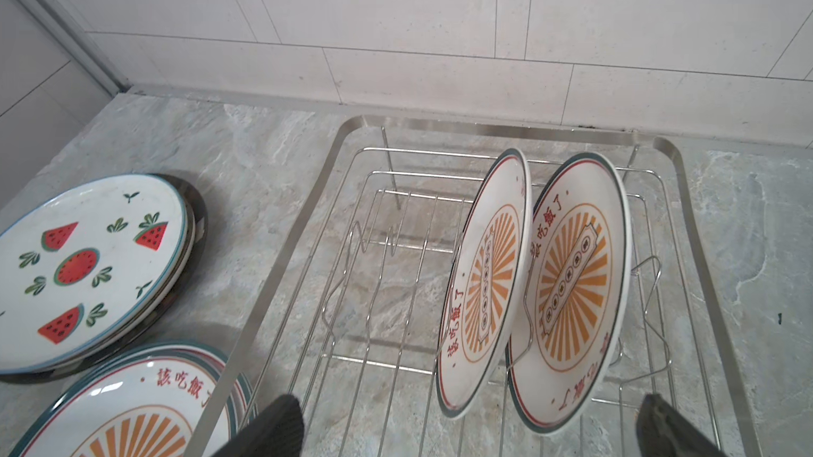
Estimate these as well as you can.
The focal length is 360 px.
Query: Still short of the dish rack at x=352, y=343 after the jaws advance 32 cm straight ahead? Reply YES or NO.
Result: NO.
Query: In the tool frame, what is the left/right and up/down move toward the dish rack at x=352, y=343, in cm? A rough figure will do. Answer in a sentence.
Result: Aligning the claw with the dish rack at x=352, y=343 in the gripper frame takes 10 cm to the left and 17 cm down.
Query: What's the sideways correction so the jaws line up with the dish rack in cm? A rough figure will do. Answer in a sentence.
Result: For the fingers to line up with the dish rack, the hand should shift 10 cm to the left.
